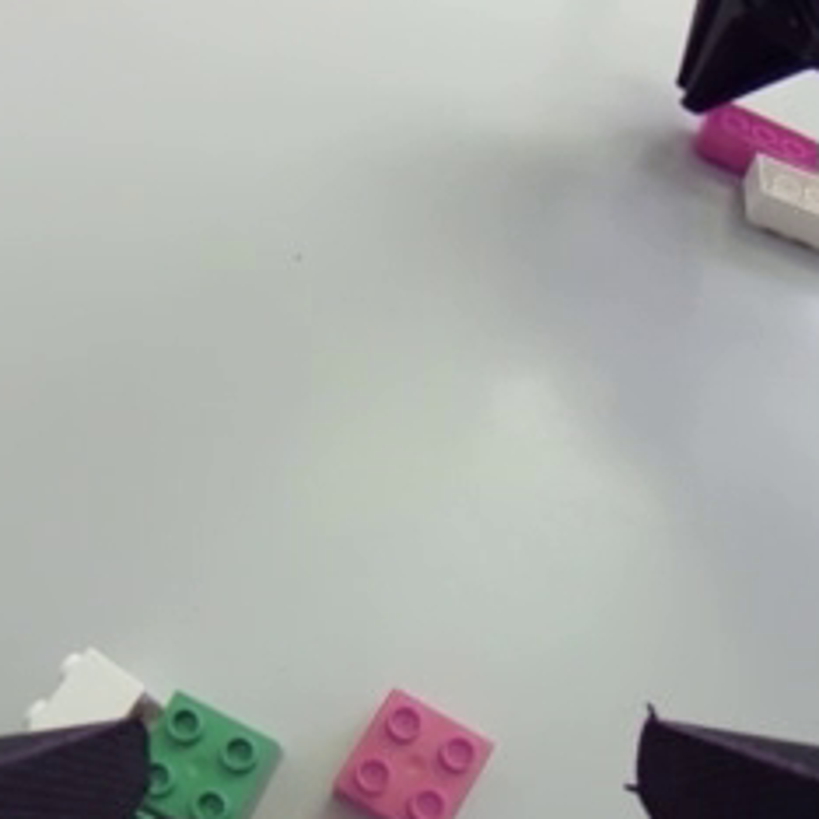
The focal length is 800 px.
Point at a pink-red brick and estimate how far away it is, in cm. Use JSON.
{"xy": [414, 764], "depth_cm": 19.9}
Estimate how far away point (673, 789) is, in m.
0.100
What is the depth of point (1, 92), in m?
0.333
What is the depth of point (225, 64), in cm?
34.4
